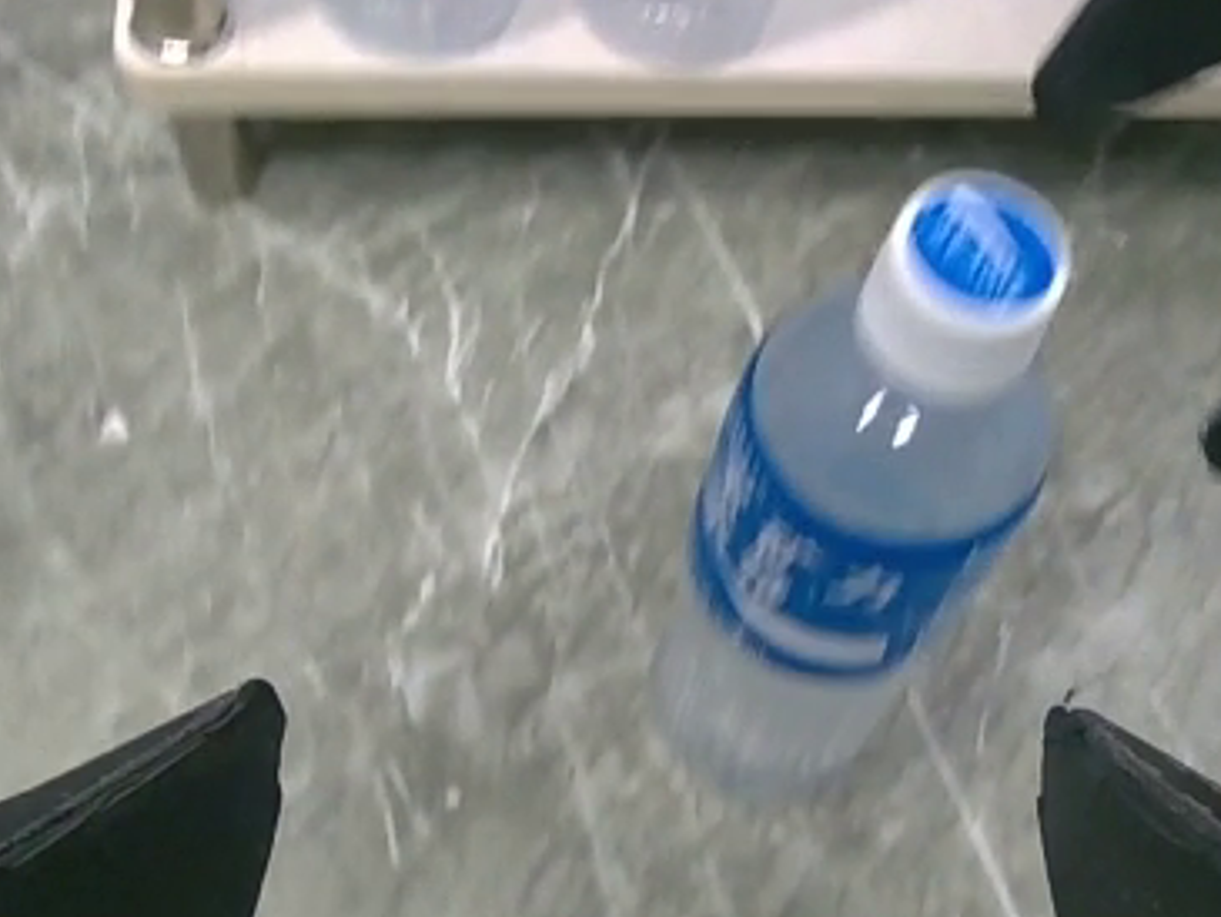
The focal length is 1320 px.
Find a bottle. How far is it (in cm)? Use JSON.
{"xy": [891, 430], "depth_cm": 22.5}
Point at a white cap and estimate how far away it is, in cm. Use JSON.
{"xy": [971, 272], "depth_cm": 20.6}
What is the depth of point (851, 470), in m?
0.232
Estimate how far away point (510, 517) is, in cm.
40.8
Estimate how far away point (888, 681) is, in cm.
29.6
